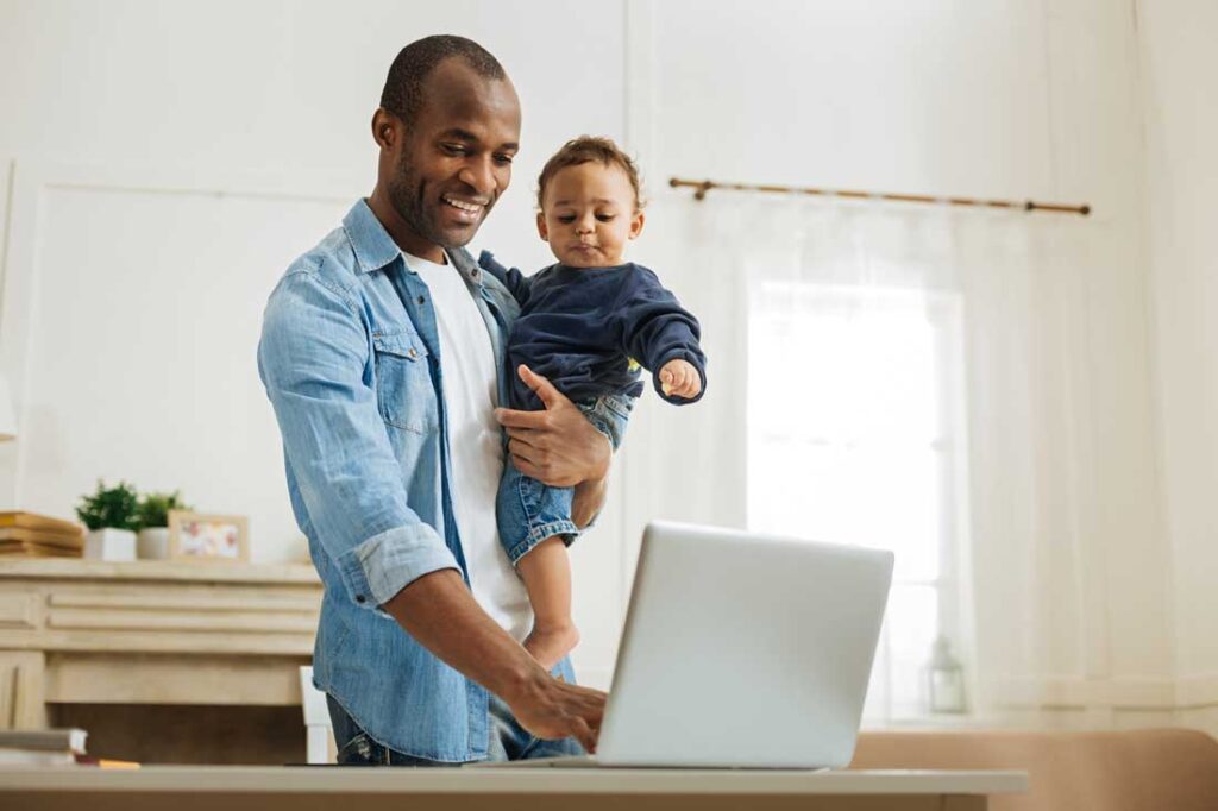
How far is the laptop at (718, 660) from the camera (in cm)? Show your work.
Edges: (579, 761), (891, 552)
True span: about 28.0 cm
Span in the image = sqrt((891 - 579)^2 + (761 - 552)^2) = 376 px
Focal length: about 1480 px
Distance from the camera = focal length * true span / span in the image = 1480 * 28.0 / 376 = 110.2 cm
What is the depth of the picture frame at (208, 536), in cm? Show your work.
Edges: (168, 534), (249, 537)
True span: about 21.7 cm
Span in the image = sqrt((249 - 168)^2 + (537 - 534)^2) = 81 px
Distance from the camera = focal length * true span / span in the image = 1480 * 21.7 / 81 = 396.5 cm
